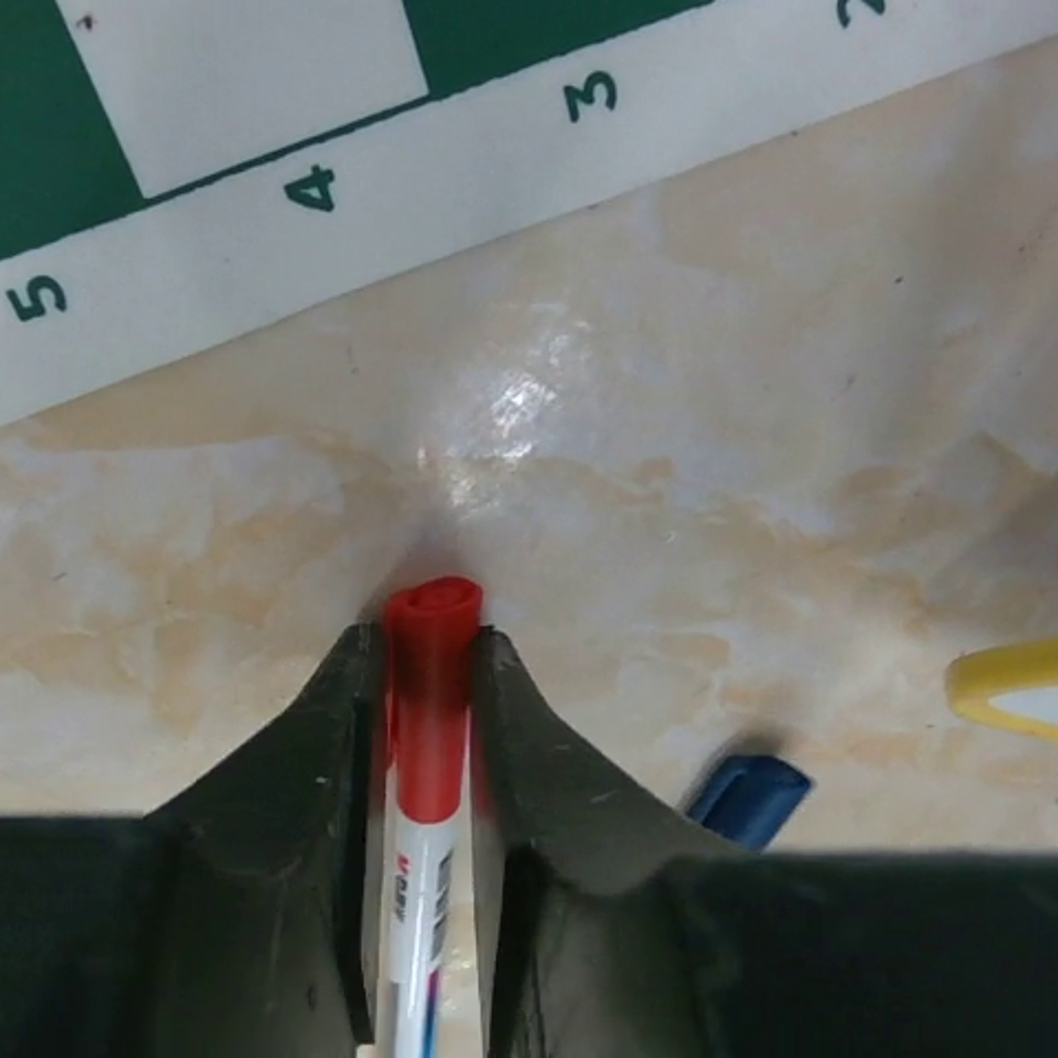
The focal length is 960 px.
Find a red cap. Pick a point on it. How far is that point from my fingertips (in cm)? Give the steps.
Where the fingertips would meet: at (423, 653), depth ≈ 14.9 cm
Red cap: at (430, 616), depth ≈ 14.1 cm
Ahead = object depth - fingertip depth = 14.1 - 14.9 = -0.8 cm
Right of the fingertips ≈ 0.1 cm
Down from the fingertips ≈ -0.6 cm
Total distance = sqrt(ahead^2 + right^2 + down^2) = sqrt((-0.8)^2 + 0.1^2 + (-0.6)^2) = 1.0 cm
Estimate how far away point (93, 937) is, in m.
0.038
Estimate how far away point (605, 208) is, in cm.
12.8
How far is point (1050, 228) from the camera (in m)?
0.140
